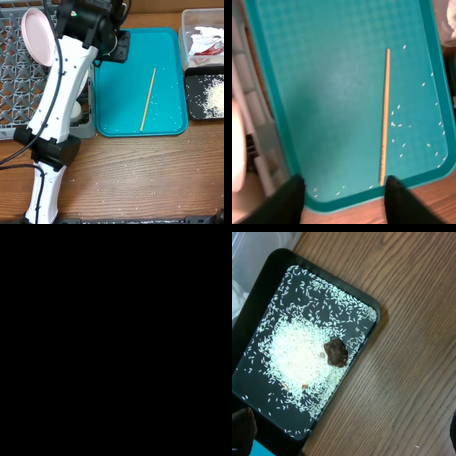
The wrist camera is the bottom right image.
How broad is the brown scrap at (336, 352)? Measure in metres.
0.031 metres
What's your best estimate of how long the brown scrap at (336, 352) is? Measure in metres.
0.044 metres
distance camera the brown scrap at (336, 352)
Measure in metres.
0.303 metres
